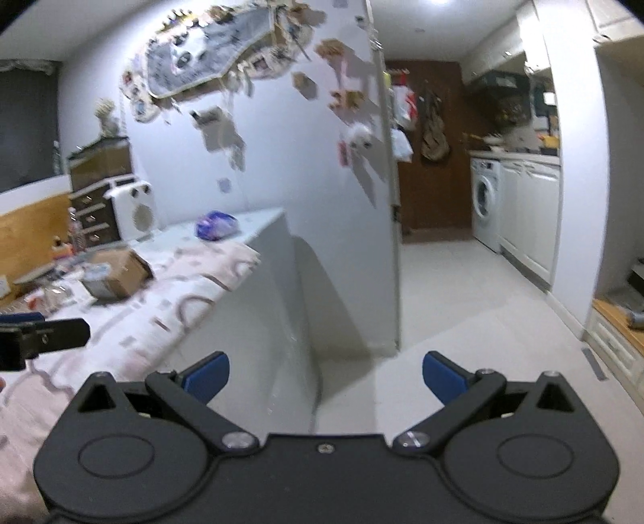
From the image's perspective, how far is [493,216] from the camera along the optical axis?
93.04 inches

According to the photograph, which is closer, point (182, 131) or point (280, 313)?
point (280, 313)

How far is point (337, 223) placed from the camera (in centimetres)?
119.3

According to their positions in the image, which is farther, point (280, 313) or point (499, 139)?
point (499, 139)

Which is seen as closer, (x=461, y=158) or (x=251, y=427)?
(x=251, y=427)

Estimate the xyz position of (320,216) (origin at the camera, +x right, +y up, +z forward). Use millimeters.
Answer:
(-30, 256, 1187)

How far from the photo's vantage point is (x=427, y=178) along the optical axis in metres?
2.989

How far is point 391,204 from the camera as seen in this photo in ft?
3.748

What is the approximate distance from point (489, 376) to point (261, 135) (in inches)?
47.48

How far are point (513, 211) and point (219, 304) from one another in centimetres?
228.2

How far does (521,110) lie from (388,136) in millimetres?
2169

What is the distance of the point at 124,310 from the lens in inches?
16.66

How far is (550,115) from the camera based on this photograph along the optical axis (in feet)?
4.480

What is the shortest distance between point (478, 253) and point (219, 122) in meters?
2.345

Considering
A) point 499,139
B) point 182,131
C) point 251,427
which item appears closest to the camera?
point 251,427

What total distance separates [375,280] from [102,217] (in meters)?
1.264

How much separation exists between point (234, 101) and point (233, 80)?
0.100m

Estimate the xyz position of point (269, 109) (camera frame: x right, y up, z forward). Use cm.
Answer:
(-23.2, 66.9, 103.1)

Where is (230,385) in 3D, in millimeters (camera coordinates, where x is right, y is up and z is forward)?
(-187, -200, 529)

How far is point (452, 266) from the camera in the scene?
231.2 centimetres

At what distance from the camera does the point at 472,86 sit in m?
2.311

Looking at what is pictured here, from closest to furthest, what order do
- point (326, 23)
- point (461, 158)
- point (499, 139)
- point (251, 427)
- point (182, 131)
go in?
point (251, 427), point (326, 23), point (182, 131), point (499, 139), point (461, 158)

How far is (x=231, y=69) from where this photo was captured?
958 mm
